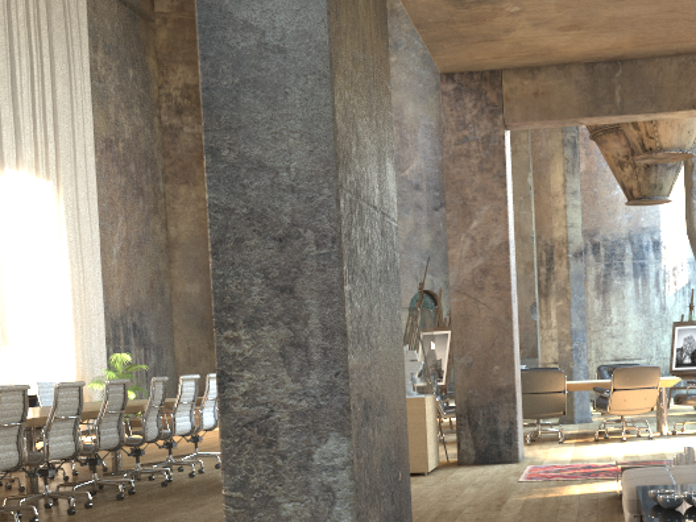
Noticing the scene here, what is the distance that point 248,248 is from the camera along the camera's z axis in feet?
12.7

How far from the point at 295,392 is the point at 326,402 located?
0.11 metres

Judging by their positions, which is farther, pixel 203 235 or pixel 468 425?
pixel 203 235

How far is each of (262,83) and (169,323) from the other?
2273 centimetres

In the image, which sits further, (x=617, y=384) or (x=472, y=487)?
(x=617, y=384)

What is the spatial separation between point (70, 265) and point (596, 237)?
1061 centimetres

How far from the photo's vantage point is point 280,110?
388cm

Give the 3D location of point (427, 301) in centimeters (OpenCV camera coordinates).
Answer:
(179, 90, 2598)

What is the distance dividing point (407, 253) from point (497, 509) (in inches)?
705

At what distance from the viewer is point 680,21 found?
1004 centimetres

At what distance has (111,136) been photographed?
2408cm

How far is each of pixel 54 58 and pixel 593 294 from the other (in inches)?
450

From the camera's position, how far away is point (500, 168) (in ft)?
37.5

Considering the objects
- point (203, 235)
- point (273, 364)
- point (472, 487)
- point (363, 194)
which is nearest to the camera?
point (273, 364)

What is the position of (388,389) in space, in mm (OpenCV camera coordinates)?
(154, 494, 4447)

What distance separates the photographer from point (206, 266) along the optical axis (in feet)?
88.2

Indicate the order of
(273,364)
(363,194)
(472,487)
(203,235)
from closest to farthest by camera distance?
(273,364) → (363,194) → (472,487) → (203,235)

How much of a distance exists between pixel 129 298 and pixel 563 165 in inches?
414

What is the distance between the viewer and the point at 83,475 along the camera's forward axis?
12.6 meters

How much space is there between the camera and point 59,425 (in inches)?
362

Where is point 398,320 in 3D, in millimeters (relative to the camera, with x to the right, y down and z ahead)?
(209, 248, 4778)

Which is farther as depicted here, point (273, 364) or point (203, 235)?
point (203, 235)

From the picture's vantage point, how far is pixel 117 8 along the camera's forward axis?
985 inches
